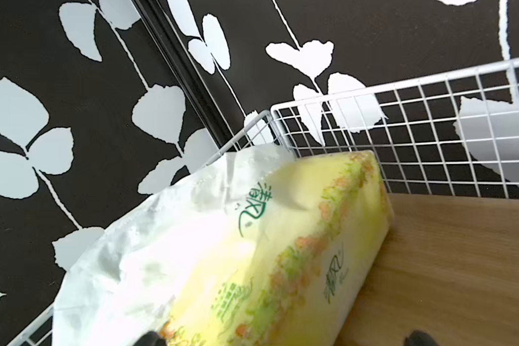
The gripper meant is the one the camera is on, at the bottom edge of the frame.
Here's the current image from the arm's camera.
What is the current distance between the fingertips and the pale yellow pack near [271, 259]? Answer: 3.9 centimeters
